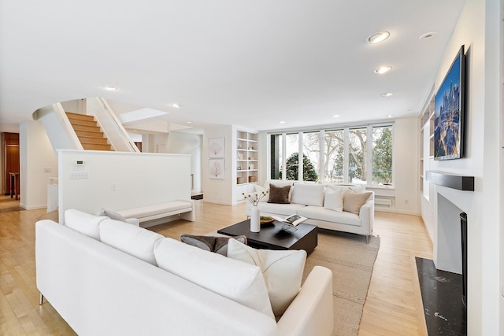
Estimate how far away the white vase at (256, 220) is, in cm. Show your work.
Edges: (255, 205), (255, 232)
True size ≈ 37.5 cm
Size in pixels = 232 − 205 = 27 px
Focal length ≈ 230 px
Depth = focal length × true size / size in pixels = 230 × 37.5 / 27 = 319.4 cm
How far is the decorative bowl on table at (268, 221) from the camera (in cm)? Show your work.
Edges: (259, 220), (275, 220)
True size ≈ 22.6 cm
Size in pixels = 275 − 259 = 16 px
Depth = focal length × true size / size in pixels = 230 × 22.6 / 16 = 324.9 cm
